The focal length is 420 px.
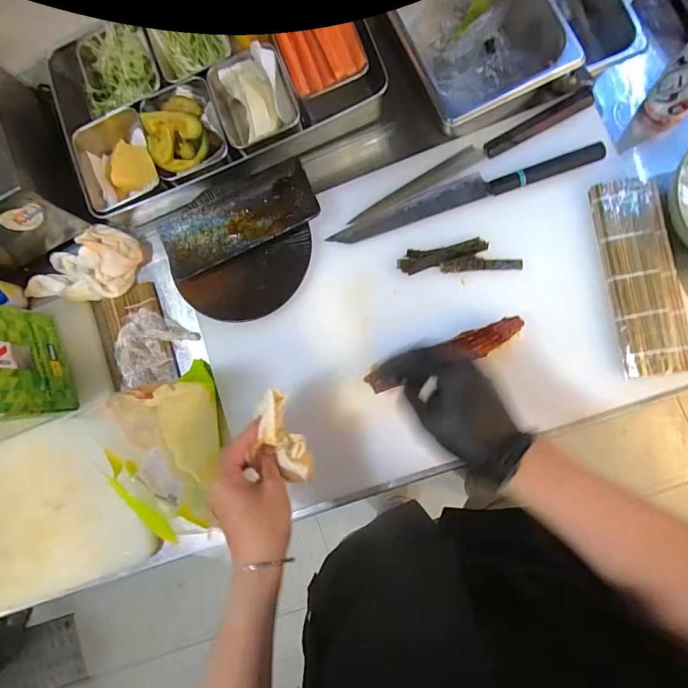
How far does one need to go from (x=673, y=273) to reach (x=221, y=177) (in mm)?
591

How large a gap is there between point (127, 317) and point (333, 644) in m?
0.490

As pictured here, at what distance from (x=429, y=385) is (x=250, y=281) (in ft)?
1.002

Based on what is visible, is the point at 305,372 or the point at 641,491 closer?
the point at 305,372

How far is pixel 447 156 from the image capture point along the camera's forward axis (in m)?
0.562

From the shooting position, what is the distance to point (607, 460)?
128.2cm

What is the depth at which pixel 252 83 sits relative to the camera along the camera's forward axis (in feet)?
1.905

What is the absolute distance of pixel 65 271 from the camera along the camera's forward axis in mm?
631

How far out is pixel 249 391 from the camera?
555mm

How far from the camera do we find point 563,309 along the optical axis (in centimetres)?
52.3

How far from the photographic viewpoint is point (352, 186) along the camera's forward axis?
57.3 cm

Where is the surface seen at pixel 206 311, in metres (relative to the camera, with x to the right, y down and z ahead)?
(-0.185, -0.044, 0.562)

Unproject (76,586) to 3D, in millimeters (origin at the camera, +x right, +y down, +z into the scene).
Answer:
(-368, 333, 573)

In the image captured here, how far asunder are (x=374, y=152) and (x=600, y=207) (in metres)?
0.325

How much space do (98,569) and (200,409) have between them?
273 mm

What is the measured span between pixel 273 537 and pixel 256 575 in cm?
3.4

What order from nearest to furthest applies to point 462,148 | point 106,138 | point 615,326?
point 615,326
point 462,148
point 106,138

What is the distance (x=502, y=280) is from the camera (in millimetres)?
538

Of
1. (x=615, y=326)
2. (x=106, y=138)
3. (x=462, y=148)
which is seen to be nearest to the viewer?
(x=615, y=326)

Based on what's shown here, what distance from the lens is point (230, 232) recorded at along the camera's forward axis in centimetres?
57.0

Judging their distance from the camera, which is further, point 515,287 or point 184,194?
point 184,194

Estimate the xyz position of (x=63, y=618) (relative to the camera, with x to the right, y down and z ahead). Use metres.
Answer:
(-0.986, 0.964, 1.464)
